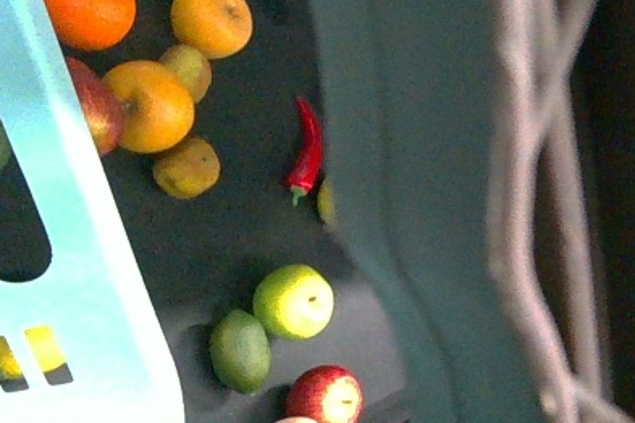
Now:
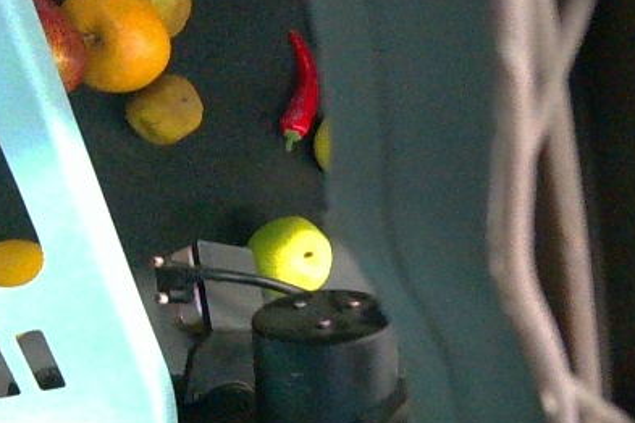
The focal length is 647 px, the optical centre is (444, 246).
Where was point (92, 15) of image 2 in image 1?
[128, 86]
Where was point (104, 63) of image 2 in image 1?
[137, 127]
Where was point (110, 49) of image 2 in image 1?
[143, 115]
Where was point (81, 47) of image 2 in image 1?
[119, 114]
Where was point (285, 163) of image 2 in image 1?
[291, 217]
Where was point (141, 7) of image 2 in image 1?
[169, 78]
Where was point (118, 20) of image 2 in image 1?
[150, 89]
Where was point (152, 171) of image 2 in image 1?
[174, 223]
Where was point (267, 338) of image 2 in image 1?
moved
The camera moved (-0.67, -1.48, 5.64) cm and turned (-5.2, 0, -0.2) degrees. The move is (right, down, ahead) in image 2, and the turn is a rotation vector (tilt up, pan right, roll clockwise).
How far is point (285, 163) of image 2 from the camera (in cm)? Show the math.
In image 1: (291, 217)
Lens distortion: small
Corrected for the turn = (291, 217) rotated by (5.2, 0, 0.2) degrees = (290, 157)
Parallax in y = 157 - 163 = -6 px, too small to triangulate
Depth ≈ 69.3 cm
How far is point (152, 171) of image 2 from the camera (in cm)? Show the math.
In image 1: (174, 223)
Lens distortion: small
Corrected for the turn = (174, 223) rotated by (5.2, 0, 0.2) degrees = (172, 163)
Parallax in x = 172 - 152 = 20 px
Pixels from centre = 172 - 444 = -272 px
Depth = (focal length * move right - pixels from centre * move ahead) / parallax = (647 * (-0.67) - (-272) * 5.64) / 20 = (-433.49 - (-1534.08)) / 20 = 1100.59 / 20 = 55.0 cm
